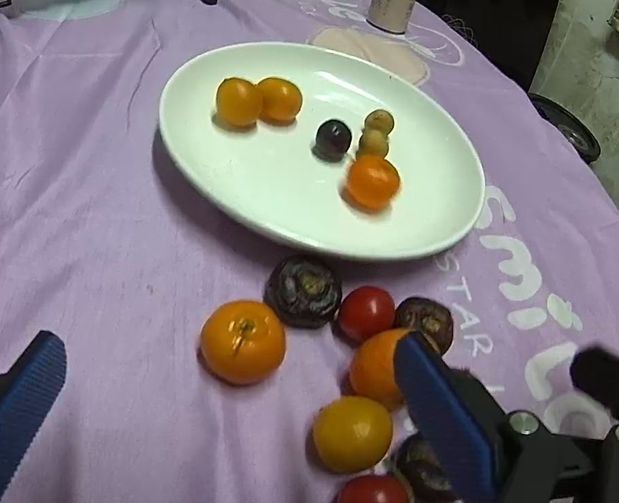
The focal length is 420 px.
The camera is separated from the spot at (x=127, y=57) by 35.6 centimetres.
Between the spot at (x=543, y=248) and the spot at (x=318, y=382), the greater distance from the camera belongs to the spot at (x=543, y=248).
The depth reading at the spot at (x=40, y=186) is 23.4 centimetres.
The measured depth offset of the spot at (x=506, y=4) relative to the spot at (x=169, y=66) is 85.9 centimetres.
